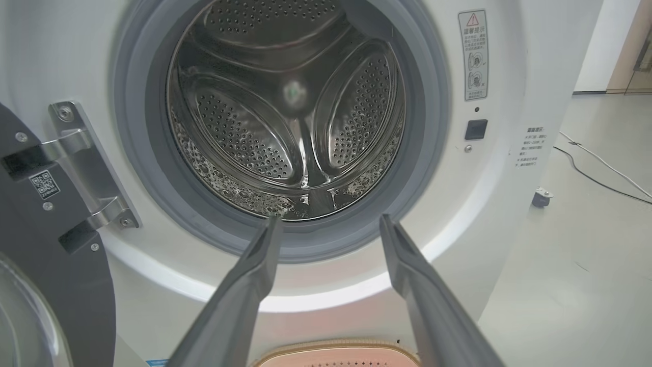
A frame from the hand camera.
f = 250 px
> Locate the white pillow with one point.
No white pillow in view, so I can't say.
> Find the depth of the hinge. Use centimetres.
22.2 cm
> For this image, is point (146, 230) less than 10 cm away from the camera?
nope
